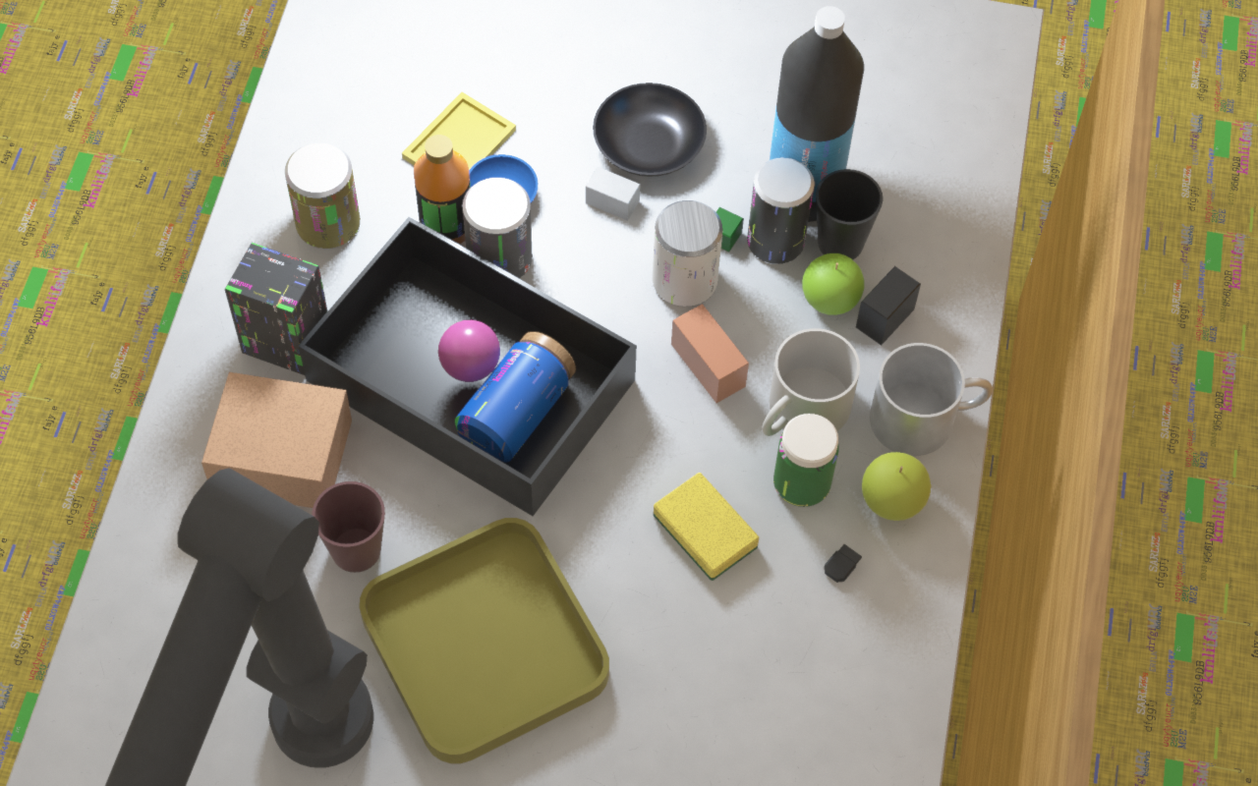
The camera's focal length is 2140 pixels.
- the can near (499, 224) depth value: 232 centimetres
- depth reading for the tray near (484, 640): 220 centimetres
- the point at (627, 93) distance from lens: 252 centimetres
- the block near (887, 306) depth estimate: 234 centimetres
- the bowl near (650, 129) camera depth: 252 centimetres
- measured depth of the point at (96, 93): 335 centimetres
